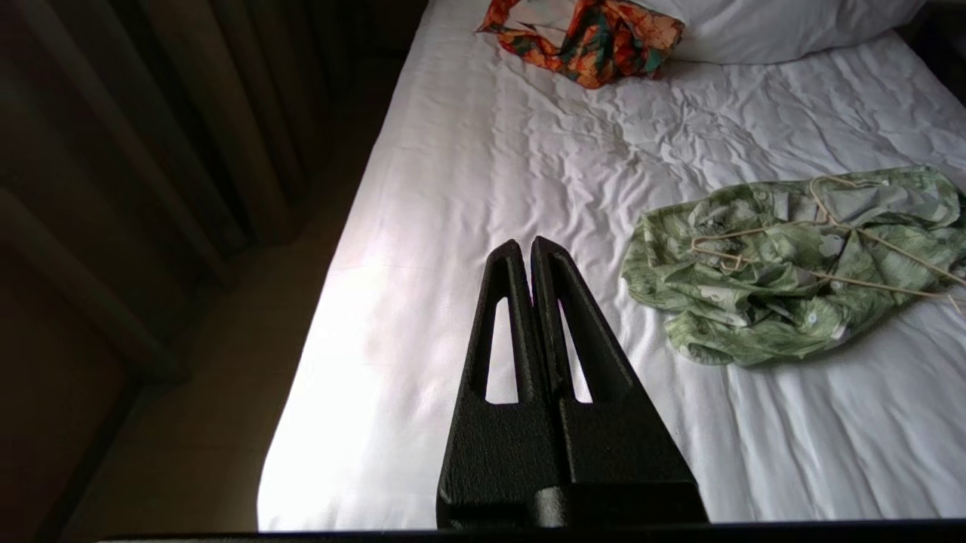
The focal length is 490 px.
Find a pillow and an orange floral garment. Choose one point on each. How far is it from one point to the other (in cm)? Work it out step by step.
Pillow: pixel (739, 31), depth ≈ 102.3 cm
Orange floral garment: pixel (622, 38), depth ≈ 99.4 cm
Offset in the image plane ≈ 26.2 cm
Depth offset = 102.3 − 99.4 = 2.9 cm
Total distance = √(offset in the image plane² + depth offset²) = √(26.2² + 2.9²) = 26.4 cm
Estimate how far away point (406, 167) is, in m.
0.85
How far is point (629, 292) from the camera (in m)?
0.67
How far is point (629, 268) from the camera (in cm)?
68.9
